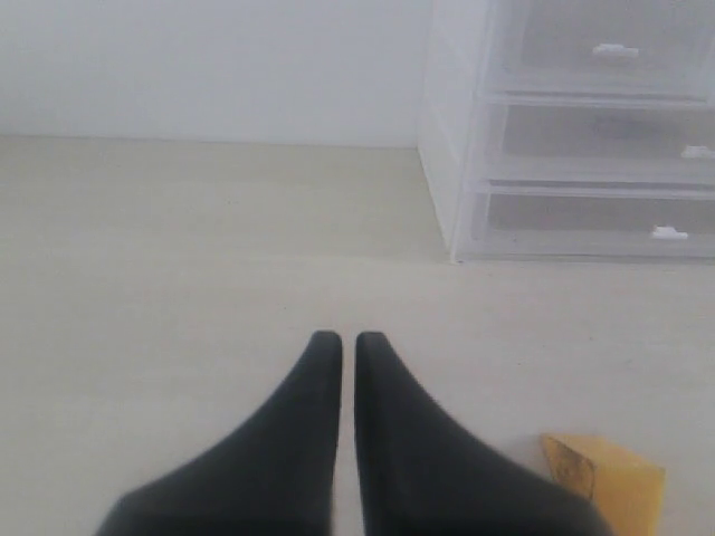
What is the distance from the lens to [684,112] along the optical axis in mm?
413

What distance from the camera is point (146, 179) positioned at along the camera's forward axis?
0.59m

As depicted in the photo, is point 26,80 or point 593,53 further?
point 26,80

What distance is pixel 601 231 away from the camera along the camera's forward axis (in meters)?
0.47

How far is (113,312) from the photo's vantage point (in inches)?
16.10

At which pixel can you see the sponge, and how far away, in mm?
[608,485], 263 mm

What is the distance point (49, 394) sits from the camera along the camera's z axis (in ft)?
1.12

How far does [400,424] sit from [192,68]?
0.62m

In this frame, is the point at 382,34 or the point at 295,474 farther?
the point at 382,34

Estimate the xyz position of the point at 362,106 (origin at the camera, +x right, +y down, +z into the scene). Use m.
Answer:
(0.008, -0.161, 0.647)

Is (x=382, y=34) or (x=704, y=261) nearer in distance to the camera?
(x=704, y=261)

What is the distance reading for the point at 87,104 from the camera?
2.109 ft

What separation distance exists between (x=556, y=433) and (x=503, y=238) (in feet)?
0.60

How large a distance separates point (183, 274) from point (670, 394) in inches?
14.32

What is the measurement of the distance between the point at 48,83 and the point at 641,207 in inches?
24.67

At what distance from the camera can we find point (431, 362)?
14.85 inches

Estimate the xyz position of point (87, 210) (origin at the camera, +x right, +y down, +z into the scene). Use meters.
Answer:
(-0.255, -0.031, 0.529)

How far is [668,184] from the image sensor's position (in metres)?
0.45
